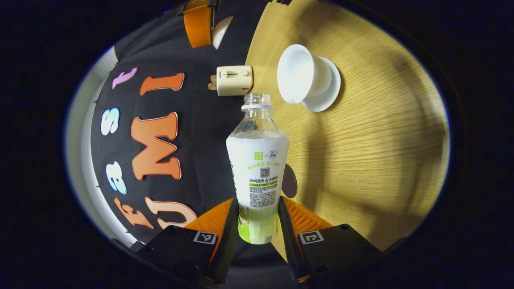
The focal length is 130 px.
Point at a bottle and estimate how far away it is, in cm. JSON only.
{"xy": [258, 141], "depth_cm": 8.6}
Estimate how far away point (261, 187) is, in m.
0.097
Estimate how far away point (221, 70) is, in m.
0.405
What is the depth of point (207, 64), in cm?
58.9
